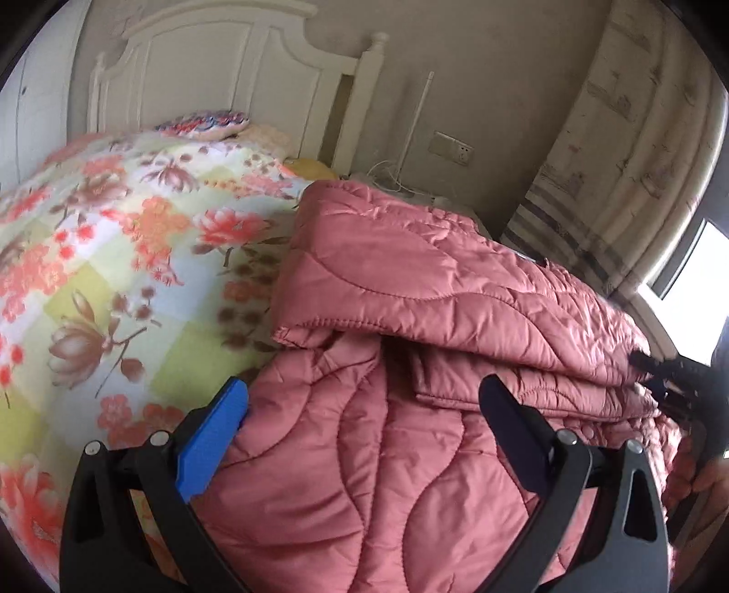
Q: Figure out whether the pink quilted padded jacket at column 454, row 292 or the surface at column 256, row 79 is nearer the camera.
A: The pink quilted padded jacket at column 454, row 292.
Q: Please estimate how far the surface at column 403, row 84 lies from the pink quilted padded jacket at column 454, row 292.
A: 100.8 centimetres.
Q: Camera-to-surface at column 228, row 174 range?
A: 30.9 centimetres.
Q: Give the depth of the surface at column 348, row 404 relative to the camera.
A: 12.7 centimetres.
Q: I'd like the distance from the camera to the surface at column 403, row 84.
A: 78.8 centimetres.
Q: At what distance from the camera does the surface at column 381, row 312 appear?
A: 13.4 centimetres.
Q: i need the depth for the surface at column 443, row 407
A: 14.1 centimetres.
